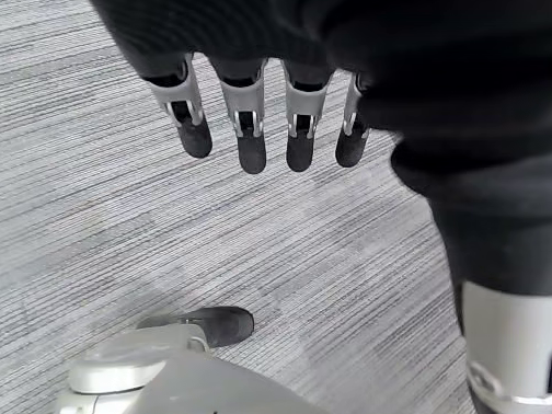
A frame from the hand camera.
(1) Which of the two, point (364,31) or point (353,357), is further from the camera?
A. point (353,357) B. point (364,31)
Solution: A
(2) what depth is point (526,230) at
A. 9 cm B. 6 cm
Solution: B
(3) What's the distance to point (119,306) from the camera position?
A. 53 cm B. 94 cm C. 29 cm D. 16 cm
Solution: A
(4) What's the distance from my viewpoint to point (95,282)?
A. 37 cm B. 53 cm
Solution: B
